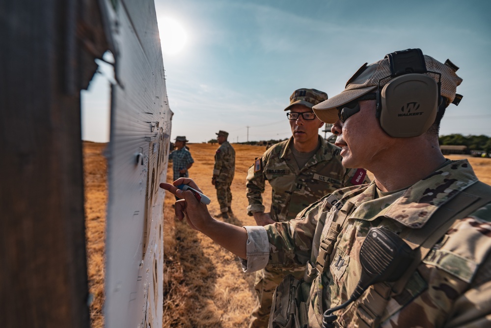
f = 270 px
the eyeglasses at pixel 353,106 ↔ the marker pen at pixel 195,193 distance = 0.39 m.
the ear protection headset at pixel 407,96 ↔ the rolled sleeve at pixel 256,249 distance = 0.45 m.
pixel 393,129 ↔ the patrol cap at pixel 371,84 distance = 0.10 m.
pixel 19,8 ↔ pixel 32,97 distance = 0.06 m.
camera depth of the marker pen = 0.62 m.
